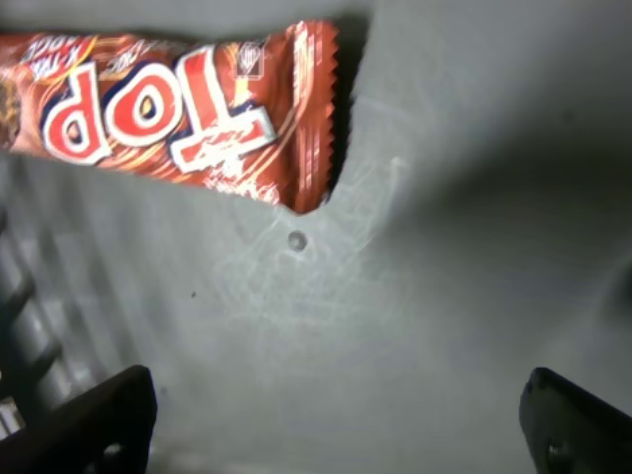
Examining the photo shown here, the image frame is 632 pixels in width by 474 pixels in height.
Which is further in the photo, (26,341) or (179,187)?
(26,341)

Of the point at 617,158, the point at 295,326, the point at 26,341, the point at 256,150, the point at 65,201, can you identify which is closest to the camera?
the point at 617,158

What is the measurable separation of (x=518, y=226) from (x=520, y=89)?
0.03 meters

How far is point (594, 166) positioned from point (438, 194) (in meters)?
0.04

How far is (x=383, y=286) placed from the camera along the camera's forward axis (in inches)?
5.30

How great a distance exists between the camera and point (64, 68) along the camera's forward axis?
0.15 meters

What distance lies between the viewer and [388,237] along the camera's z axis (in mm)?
129

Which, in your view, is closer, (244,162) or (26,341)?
(244,162)

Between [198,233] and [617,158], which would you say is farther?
[198,233]

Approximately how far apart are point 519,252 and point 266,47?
0.281ft

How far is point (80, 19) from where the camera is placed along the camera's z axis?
151mm

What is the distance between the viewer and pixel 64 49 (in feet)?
0.48

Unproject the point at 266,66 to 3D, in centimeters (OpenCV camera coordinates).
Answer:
(-1.3, -4.4, 11.4)

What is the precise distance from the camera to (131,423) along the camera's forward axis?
0.09 m

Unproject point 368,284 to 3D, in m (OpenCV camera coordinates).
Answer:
(0.017, 0.015, 0.137)

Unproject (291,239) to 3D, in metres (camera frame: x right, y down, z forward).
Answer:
(-0.008, 0.001, 0.144)

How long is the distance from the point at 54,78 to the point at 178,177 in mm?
58

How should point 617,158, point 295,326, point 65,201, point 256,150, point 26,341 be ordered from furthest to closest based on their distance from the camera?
point 26,341
point 65,201
point 295,326
point 256,150
point 617,158

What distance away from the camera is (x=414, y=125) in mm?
116

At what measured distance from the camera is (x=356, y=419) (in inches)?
6.06

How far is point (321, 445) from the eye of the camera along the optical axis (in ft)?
0.54

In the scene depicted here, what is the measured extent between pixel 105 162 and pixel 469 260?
12.0 cm

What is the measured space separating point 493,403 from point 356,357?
0.04 meters
